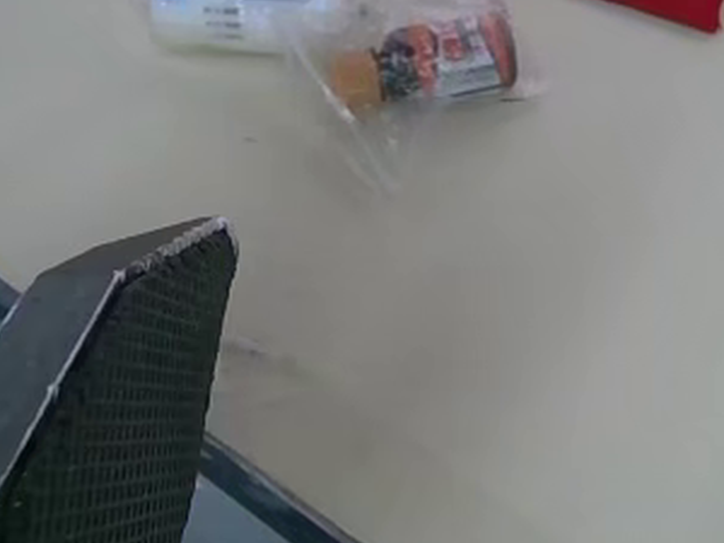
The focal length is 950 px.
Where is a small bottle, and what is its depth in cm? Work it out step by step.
Location: (454, 59)
Endpoints: (328, 78), (514, 49)
Size in pixels = sqrt((514 - 328)**2 + (78 - 49)**2) = 188 px
Real size ~ 6.2 cm
Distance = focal length * real size / size in pixels = 950 * 6.2 / 188 = 31.3 cm
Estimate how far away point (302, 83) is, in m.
0.316
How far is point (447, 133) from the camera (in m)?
0.302
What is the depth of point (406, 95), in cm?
31.1
